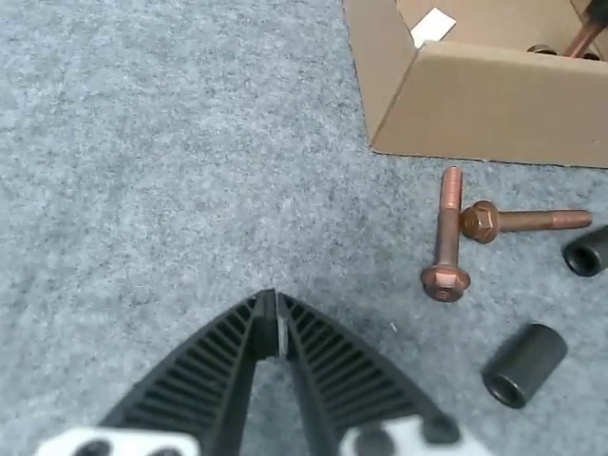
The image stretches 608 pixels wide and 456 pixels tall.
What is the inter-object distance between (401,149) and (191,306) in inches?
5.28

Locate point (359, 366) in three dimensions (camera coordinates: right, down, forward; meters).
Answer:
(0.013, 0.031, 0.096)

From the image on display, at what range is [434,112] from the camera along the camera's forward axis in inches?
8.09

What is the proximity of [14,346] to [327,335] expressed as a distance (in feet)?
0.403

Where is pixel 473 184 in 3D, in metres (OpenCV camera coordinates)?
(0.093, -0.023, 0.233)

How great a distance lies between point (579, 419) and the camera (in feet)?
0.603

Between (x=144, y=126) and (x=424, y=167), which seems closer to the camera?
(x=144, y=126)

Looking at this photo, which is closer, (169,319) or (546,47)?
(169,319)

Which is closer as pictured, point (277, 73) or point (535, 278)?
point (535, 278)

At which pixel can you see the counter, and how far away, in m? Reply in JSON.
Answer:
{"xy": [143, 142], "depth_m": 0.207}

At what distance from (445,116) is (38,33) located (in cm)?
21.6

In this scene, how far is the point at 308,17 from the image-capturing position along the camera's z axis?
0.274 metres

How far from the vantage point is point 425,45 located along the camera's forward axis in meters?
0.175

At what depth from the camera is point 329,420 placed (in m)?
0.083

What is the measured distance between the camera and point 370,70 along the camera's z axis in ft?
0.752

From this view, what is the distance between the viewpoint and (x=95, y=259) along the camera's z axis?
0.583ft

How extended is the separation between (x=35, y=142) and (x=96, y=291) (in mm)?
80

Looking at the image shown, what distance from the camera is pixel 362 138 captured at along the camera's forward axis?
0.769 feet
